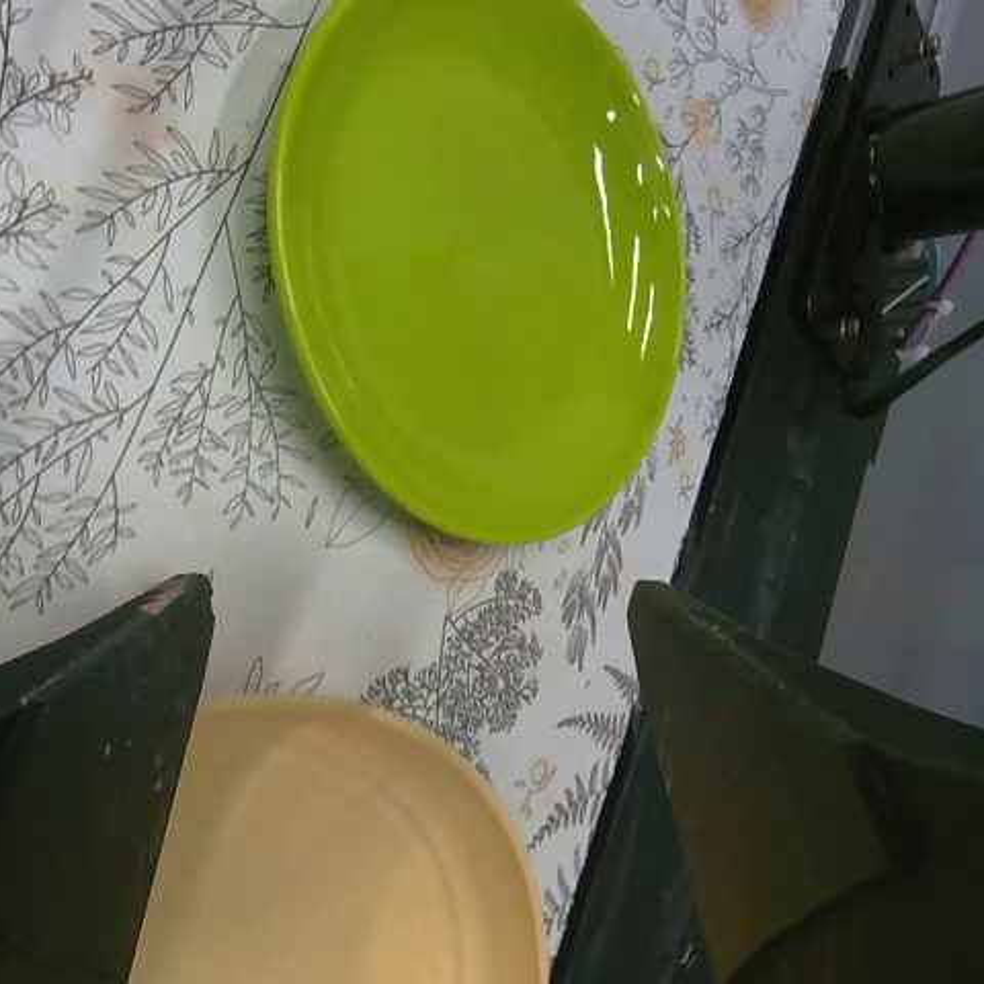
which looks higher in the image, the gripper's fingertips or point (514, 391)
Point (514, 391).
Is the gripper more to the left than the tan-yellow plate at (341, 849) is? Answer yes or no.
No.
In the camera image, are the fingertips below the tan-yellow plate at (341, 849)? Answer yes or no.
No.
